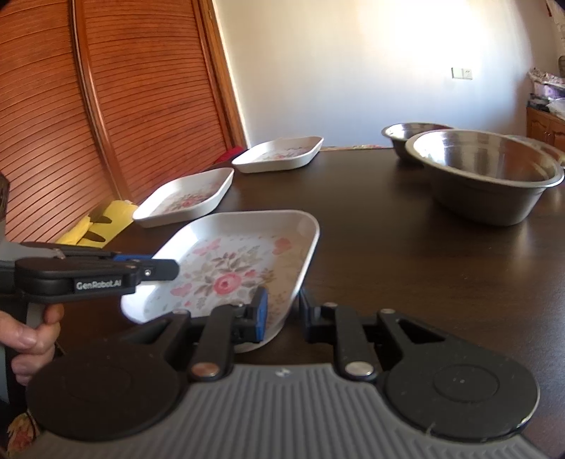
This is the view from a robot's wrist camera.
Input: Say which is nearer to the lens: the surface at (x=143, y=264) or the surface at (x=358, y=36).
Output: the surface at (x=143, y=264)
Input: For this image, determine the depth of the surface at (x=350, y=39).
Output: ~1531 mm
Input: what is the distance from camera to the surface at (x=278, y=54) minus the distance to the surface at (x=118, y=409)
Output: ~1737 mm
Input: Check whether the distance from the camera to the surface at (x=480, y=228) exceeds 80 mm. (yes/no)
Output: yes
